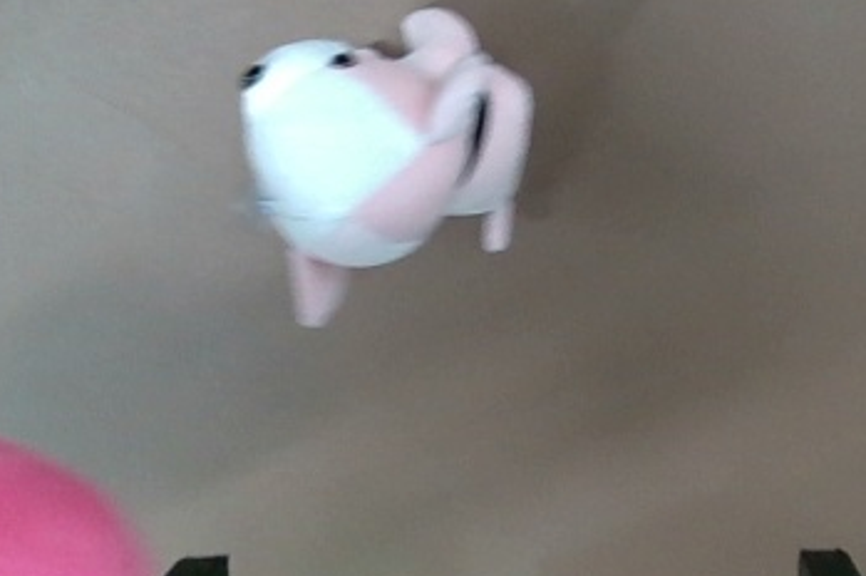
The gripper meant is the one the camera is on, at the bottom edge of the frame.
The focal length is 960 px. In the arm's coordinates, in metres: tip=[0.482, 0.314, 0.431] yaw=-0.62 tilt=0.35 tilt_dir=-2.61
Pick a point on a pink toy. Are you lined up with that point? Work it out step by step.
Pink toy: at (370, 145)
Going straight down, the gripper lands at: (660, 5)
Offset right in the image ~ -0.124 m
Offset up in the image ~ -0.032 m
Image right, in the arm's axes = (cos(yaw), sin(yaw)) = (cos(-0.62), sin(-0.62)) = (0.814, -0.581)
Image up, in the arm's axes = (-sin(yaw), cos(yaw)) = (0.581, 0.814)
Move = offset right * image right + offset up * image up = -0.124 * (0.814, -0.581) + (-0.032) * (0.581, 0.814) = (-0.120, 0.046) m
New position = tip + move = (0.482, 0.314) + (-0.120, 0.046) = (0.362, 0.360) m
Length of the move = sqrt((-0.120)**2 + 0.046**2) = 0.129 m
Lined up (within 0.02 m)? 0.129 >= 0.02, so no
